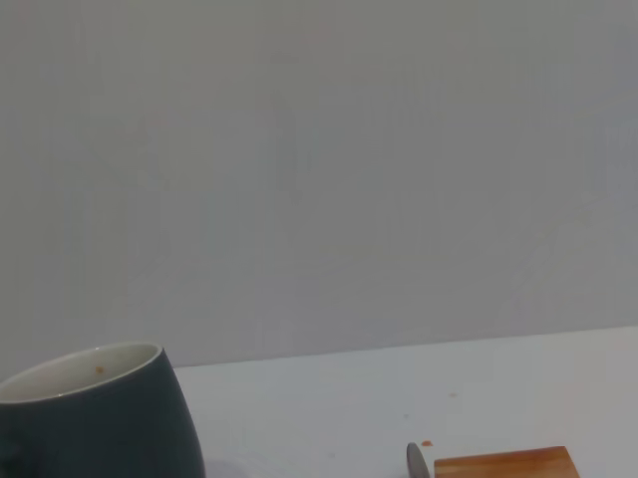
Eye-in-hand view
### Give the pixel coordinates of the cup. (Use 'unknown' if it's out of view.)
[95, 412]

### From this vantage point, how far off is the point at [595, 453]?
About 12.1 inches

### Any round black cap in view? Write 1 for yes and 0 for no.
0

